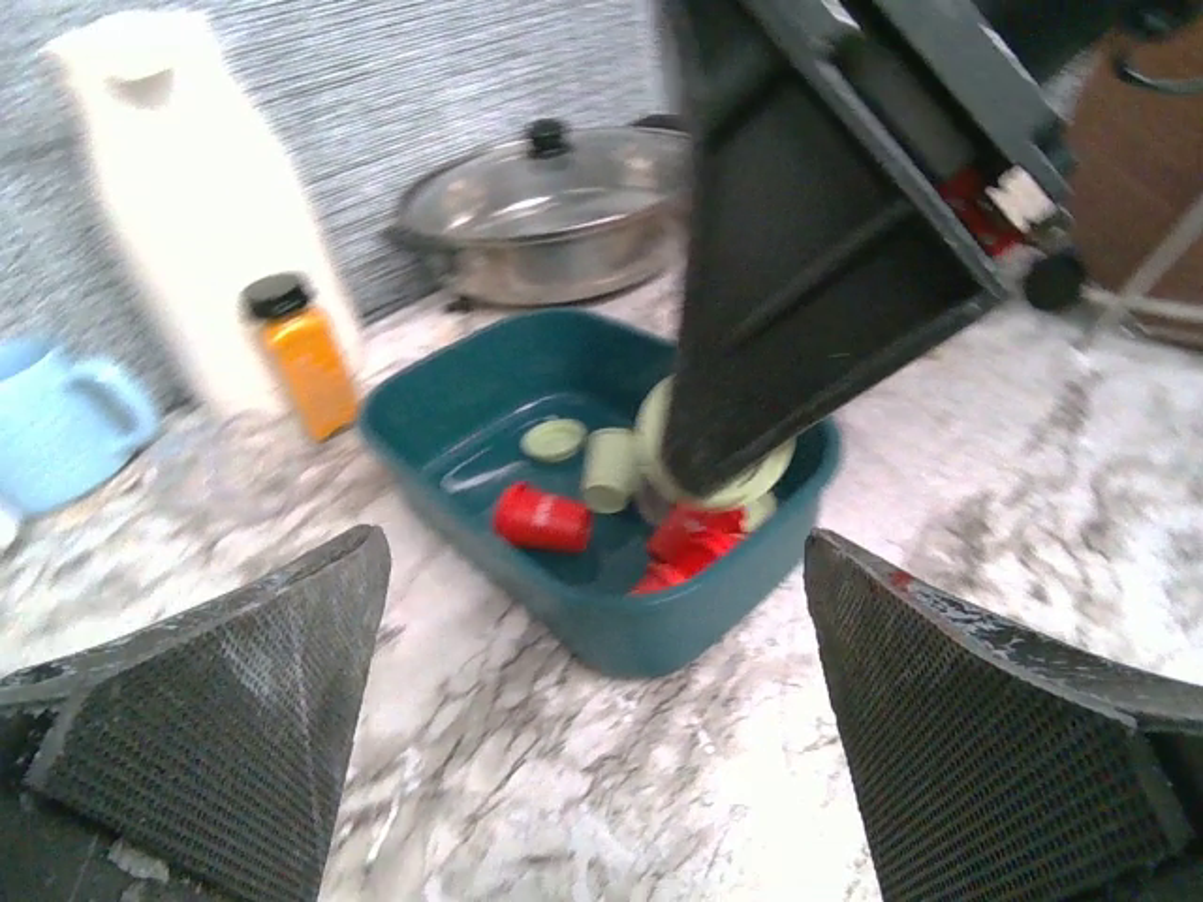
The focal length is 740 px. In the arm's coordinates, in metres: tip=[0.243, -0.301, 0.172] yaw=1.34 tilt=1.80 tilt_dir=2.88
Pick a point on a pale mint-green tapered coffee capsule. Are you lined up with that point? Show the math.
Pale mint-green tapered coffee capsule: at (611, 470)
Spot straight below the gripper: (646, 897)
Offset right in the picture ≈ -0.005 m
Offset up in the picture ≈ 0.198 m
Picture right, in the arm's axes = (cos(yaw), sin(yaw)) = (cos(1.34), sin(1.34)) = (0.229, 0.973)
Picture up, in the arm's axes = (-sin(yaw), cos(yaw)) = (-0.973, 0.229)
Move = offset right · picture right + offset up · picture up = -0.005 · (0.229, 0.973) + 0.198 · (-0.973, 0.229) = (-0.194, 0.040) m
Target = tip + move = (0.243, -0.301) + (-0.194, 0.040) = (0.049, -0.261) m
Length of the move = √((-0.194)² + 0.040²) = 0.198 m
Lined up (within 0.02 m)? 0.198 ≥ 0.02, so no
